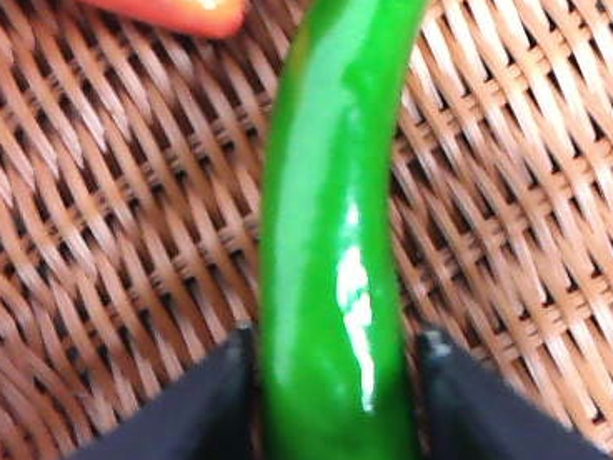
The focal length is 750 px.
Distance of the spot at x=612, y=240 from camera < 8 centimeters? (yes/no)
No.
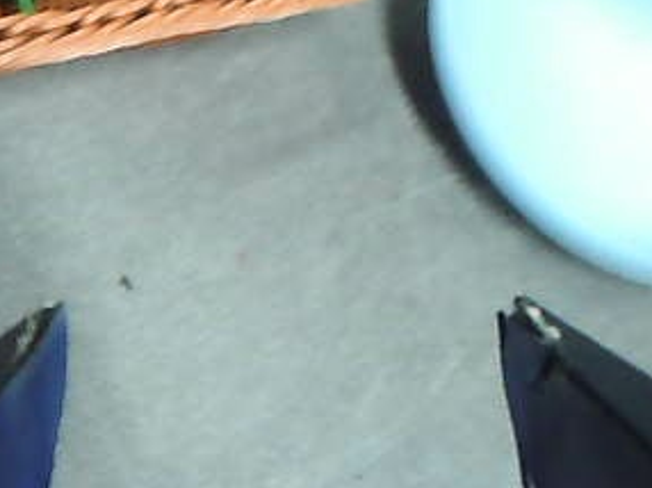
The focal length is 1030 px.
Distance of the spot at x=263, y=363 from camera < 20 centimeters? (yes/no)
No.
